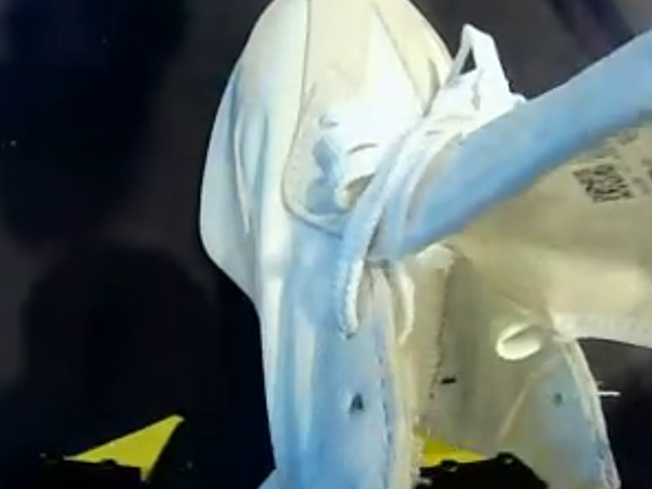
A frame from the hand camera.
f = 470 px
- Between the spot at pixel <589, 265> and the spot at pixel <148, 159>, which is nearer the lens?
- The spot at pixel <589, 265> sits closer.
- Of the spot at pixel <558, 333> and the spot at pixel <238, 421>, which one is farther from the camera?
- The spot at pixel <238, 421> is more distant.
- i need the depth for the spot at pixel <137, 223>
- It's 16.9 centimeters away.
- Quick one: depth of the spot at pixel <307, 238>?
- It's about 10.0 centimeters away.
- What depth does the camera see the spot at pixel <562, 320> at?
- Roughly 9.2 centimeters from the viewpoint.
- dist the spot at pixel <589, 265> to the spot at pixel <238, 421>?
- roughly 13.5 centimeters
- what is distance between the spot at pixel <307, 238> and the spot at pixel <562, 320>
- Roughly 5.9 centimeters in a straight line.
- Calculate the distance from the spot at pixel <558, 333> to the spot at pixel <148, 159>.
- Close to 15.7 centimeters.
